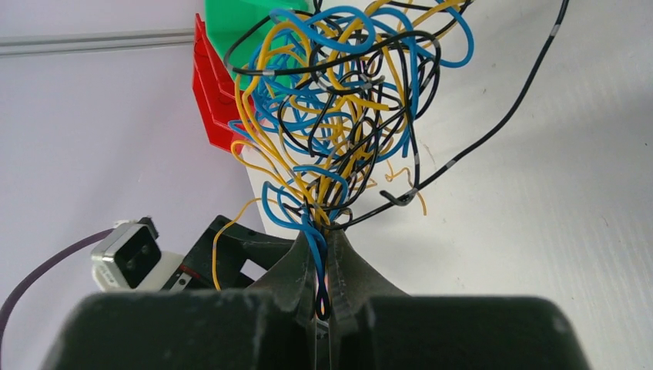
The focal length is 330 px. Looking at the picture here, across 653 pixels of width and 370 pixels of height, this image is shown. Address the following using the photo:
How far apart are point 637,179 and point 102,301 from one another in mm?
217

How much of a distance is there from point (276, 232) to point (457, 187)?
21.31 inches

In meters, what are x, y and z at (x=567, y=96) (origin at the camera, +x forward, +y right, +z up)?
(0.178, 0.130, 0.049)

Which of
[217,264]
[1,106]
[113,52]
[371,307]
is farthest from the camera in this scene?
[113,52]

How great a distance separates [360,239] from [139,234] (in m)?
0.25

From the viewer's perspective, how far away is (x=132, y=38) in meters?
0.79

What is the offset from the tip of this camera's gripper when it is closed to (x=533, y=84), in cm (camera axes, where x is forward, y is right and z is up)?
(4.2, 12.1, 7.8)

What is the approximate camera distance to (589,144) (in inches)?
6.89

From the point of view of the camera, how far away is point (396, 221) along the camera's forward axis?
34.4cm

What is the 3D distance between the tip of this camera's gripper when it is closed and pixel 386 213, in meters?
0.22

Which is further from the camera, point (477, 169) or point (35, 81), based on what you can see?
point (35, 81)

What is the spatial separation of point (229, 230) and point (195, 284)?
57 millimetres

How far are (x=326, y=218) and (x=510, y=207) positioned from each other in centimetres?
15.8

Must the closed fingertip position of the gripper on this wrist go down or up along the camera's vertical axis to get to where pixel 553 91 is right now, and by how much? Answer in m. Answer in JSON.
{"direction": "up", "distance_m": 0.072}

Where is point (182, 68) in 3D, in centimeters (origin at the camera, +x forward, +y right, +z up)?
(85.3, -37.2, 30.7)

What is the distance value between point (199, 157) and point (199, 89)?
0.19 meters

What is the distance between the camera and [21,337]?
2.190ft

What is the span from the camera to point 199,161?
0.84 metres

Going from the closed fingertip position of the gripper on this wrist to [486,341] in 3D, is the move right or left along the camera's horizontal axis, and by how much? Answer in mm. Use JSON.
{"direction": "right", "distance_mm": 16}

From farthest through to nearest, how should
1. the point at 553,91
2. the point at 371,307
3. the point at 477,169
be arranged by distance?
the point at 477,169
the point at 553,91
the point at 371,307

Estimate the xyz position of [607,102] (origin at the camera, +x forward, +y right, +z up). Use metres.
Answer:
(0.163, 0.139, 0.042)

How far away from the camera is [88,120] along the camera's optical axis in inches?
29.75

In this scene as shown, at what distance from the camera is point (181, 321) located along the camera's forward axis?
31 mm

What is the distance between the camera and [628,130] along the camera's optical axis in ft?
0.52

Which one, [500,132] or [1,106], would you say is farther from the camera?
[1,106]

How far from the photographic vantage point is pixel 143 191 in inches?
30.80
